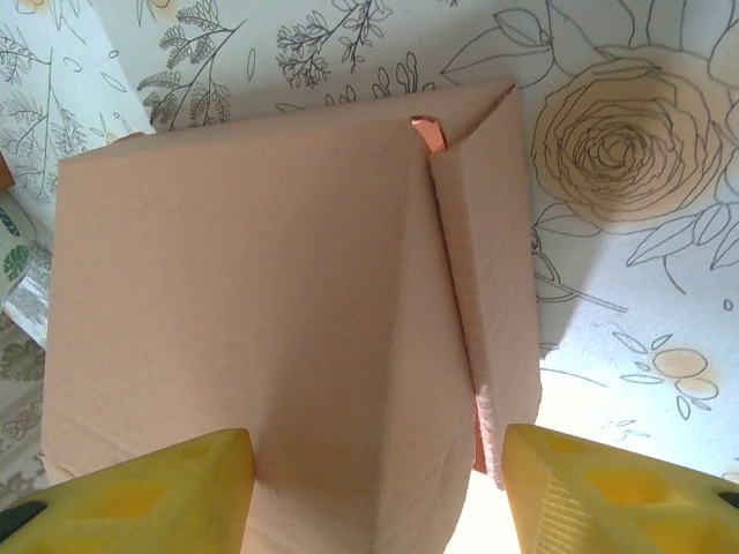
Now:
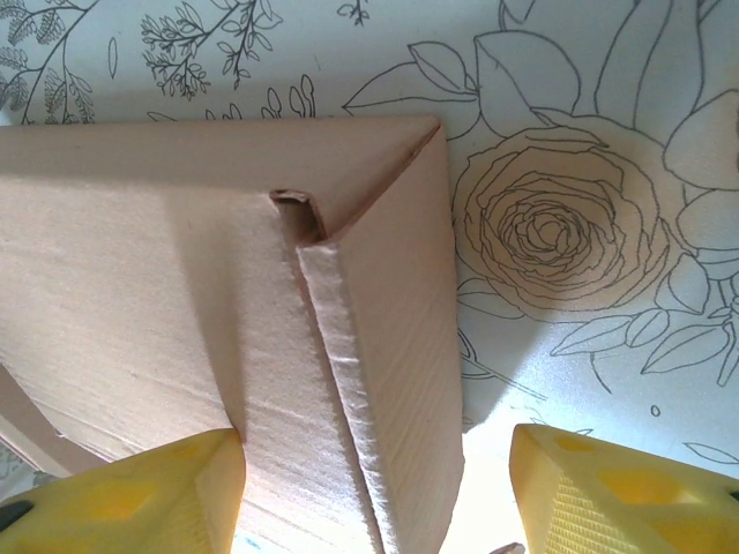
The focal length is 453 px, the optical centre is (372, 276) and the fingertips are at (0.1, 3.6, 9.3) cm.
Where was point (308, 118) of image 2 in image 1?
[412, 88]
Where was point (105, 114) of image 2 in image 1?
[240, 112]
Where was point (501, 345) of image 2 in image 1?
[581, 264]
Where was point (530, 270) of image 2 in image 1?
[603, 188]
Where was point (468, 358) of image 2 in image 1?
[552, 281]
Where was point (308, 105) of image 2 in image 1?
[412, 76]
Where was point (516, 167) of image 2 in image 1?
[586, 99]
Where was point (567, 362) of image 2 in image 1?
[642, 270]
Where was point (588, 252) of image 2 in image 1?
[652, 162]
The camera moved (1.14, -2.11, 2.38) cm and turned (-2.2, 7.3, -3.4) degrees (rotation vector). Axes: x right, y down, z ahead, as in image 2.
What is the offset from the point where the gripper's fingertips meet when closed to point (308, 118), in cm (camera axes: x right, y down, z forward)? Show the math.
In image 1: (412, 88)
Lens distortion: small
With the camera's turn undone = (412, 88) rotated by (2.2, -7.3, 3.4) degrees = (366, 69)
Disparity in x = 366 - 308 = 58 px
Pixels from centre = 366 - 372 = -6 px
Depth = (focal length * move right - pixels from centre * move ahead) / disparity = (453 * 1.14 - (-6) * 2.38) / 58 = (516.42 - (-14.28)) / 58 = 530.7 / 58 = 9.2 cm
Right of the camera = (x - centre x) * depth / focal length = (308 - 372) * 9.2 / 453 = -1.3 cm
Down from the camera = (y - centre y) * depth / focal length = (118 - 276) * 9.2 / 453 = -3.2 cm
From the fingertips = (right, down, depth) - fingertips = (-1.3, -3.2, 9.2) - (0.1, 3.6, 9.3) = (-1.4, -6.8, -0.1) cm
Between the fingers? no
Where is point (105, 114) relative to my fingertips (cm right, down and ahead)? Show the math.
In image 1: (240, 112)
Lens distortion: small
With the camera's turn undone = (240, 112) rotated by (2.2, -7.3, 3.4) degrees = (183, 74)
Disparity in x = 183 - 105 = 78 px
Pixels from centre = 183 - 372 = -189 px
Depth = (focal length * move right - pixels from centre * move ahead) / disparity = (453 * 1.14 - (-189) * 2.38) / 78 = (516.42 - (-449.82)) / 78 = 966.24 / 78 = 12.4 cm
Right of the camera = (x - centre x) * depth / focal length = (105 - 372) * 12.4 / 453 = -7.3 cm
Down from the camera = (y - centre y) * depth / focal length = (114 - 276) * 12.4 / 453 = -4.4 cm
From the fingertips = (right, down, depth) - fingertips = (-7.3, -4.4, 12.4) - (0.1, 3.6, 9.3) = (-7.4, -8.0, 3.1) cm
Between the fingers? no
